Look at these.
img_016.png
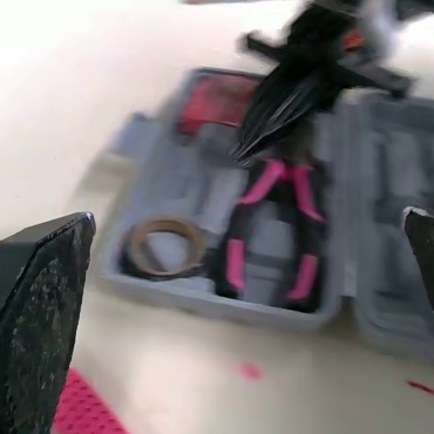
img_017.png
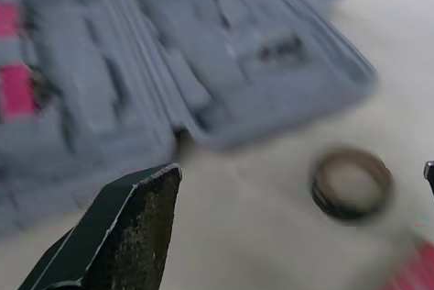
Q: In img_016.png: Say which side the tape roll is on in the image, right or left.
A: left
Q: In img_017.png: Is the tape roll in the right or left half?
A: right
